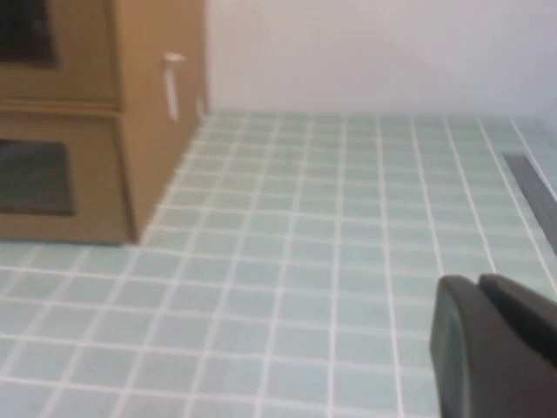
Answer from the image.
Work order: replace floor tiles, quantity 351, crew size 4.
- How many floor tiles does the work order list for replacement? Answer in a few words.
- 351 tiles
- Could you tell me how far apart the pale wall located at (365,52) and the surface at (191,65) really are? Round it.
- 25cm.
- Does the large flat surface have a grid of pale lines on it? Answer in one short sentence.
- Yes, pale lines form a grid across it.
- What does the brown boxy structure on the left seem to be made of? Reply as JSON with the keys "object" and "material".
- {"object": "brown boxy structure", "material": "wood or cardboard"}
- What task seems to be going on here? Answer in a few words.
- No clear task; nothing is being held
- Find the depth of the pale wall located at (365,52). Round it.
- 75cm.
